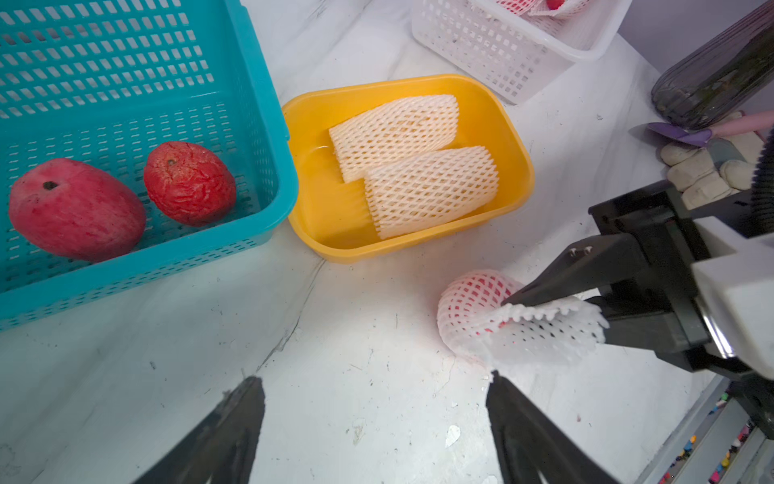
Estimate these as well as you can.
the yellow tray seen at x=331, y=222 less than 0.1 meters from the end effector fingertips No.
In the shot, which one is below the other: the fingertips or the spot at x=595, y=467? The spot at x=595, y=467 appears below the fingertips in the shot.
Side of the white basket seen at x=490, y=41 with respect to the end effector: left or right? The white basket seen at x=490, y=41? right.
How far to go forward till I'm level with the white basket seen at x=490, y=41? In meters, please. About 0.344 meters.
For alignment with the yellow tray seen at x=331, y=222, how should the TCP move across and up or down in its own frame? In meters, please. Aligning the claw with the yellow tray seen at x=331, y=222 in the end effector's frame takes 0.052 meters left and 0.030 meters down.
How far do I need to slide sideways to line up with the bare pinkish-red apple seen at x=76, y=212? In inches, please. Close to 8.9 inches left.
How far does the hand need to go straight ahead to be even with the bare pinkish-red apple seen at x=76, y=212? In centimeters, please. 12.6 centimeters more.
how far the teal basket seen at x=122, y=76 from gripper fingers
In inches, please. Around 15.2 inches to the teal basket seen at x=122, y=76.
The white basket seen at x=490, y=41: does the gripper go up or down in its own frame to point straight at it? In the gripper's frame, the vertical direction toward the white basket seen at x=490, y=41 is up.
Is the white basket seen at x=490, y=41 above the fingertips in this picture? Yes.
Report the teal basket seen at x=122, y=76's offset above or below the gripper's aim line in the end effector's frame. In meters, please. In the gripper's own frame, the vertical correction needed to align with the teal basket seen at x=122, y=76 is 0.102 meters up.
